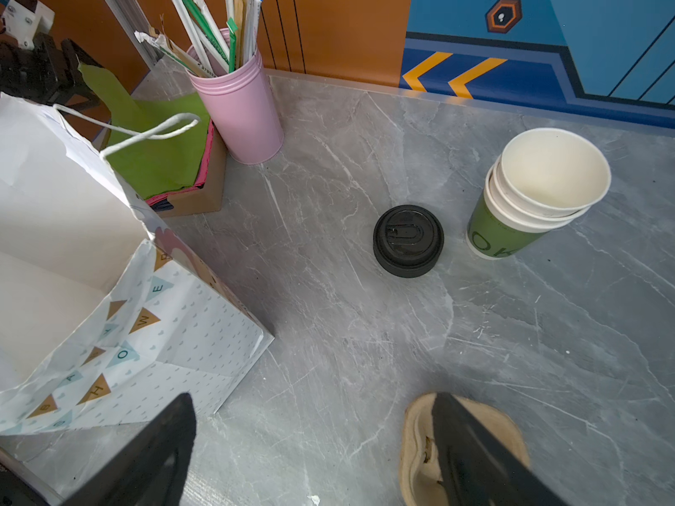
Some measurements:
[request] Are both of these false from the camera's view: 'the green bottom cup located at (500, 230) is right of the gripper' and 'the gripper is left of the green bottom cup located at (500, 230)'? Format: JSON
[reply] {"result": "no"}
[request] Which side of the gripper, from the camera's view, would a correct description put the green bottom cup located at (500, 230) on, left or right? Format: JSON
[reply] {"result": "right"}
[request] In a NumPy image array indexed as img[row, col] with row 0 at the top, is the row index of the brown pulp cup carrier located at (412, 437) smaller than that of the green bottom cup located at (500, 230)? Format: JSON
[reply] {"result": "no"}
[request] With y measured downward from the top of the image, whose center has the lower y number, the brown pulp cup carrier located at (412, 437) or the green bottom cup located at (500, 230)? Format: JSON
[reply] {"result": "the green bottom cup"}
